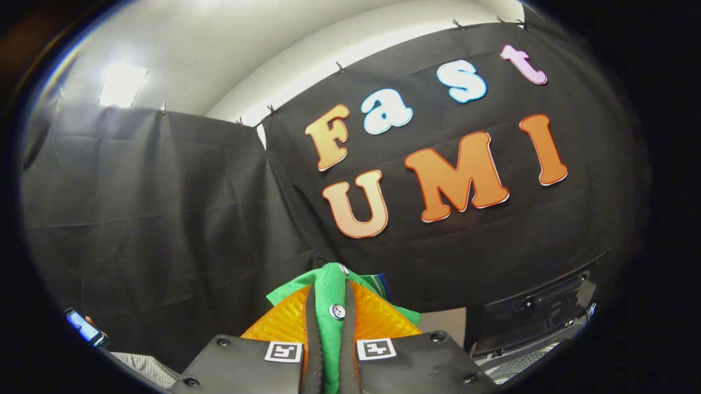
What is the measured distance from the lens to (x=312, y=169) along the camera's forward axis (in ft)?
3.588

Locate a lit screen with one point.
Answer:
[83, 326]

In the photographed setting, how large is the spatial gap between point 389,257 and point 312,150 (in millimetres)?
734

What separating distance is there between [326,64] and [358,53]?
0.238 meters

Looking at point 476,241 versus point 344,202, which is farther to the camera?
point 344,202

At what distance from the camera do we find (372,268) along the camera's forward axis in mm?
998

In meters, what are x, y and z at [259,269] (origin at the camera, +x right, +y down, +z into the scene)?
(-0.395, 0.371, 0.818)

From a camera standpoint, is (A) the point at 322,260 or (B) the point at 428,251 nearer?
(B) the point at 428,251

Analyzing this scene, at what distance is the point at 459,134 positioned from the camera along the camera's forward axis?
735 mm

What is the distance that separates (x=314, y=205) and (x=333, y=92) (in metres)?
0.704

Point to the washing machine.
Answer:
(533, 334)

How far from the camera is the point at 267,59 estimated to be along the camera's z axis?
1.329 metres

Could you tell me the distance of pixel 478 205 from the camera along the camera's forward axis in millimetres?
728

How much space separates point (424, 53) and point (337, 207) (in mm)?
1013

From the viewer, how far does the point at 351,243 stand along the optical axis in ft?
3.438

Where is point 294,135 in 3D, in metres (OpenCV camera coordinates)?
(-0.313, -0.405, 1.124)

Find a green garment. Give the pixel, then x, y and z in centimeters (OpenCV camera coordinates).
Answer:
[329, 330], at (-0.9, 8.0, 8.8)

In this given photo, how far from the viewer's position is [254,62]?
130.1 cm

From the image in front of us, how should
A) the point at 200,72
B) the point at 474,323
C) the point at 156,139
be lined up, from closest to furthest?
the point at 156,139, the point at 474,323, the point at 200,72

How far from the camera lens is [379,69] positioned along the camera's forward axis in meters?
0.863
